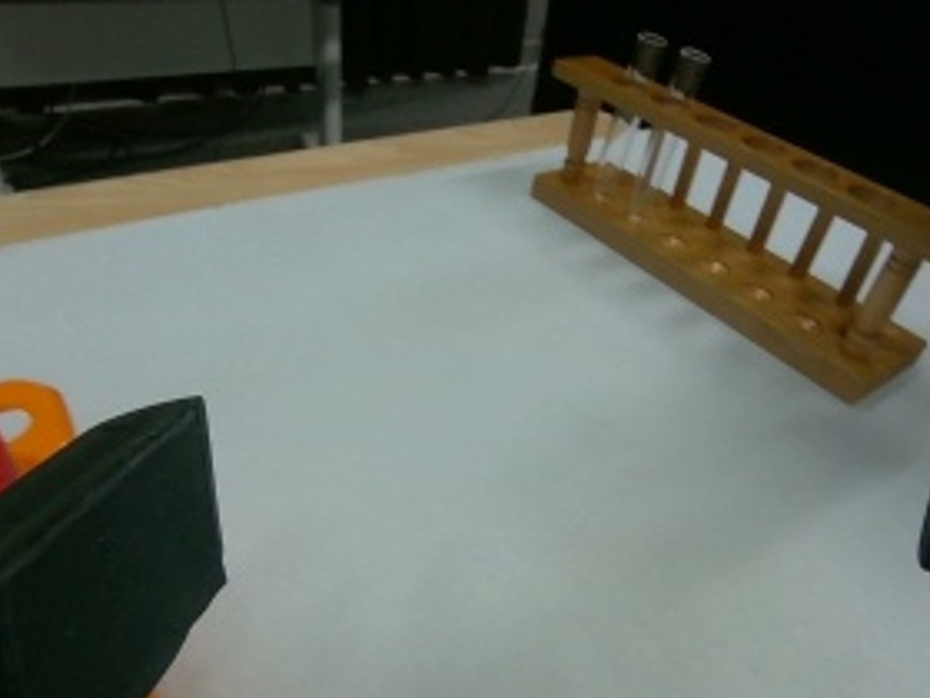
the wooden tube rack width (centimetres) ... 9.0
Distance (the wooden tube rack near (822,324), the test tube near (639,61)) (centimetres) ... 17.2
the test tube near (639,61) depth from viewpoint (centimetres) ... 39.1
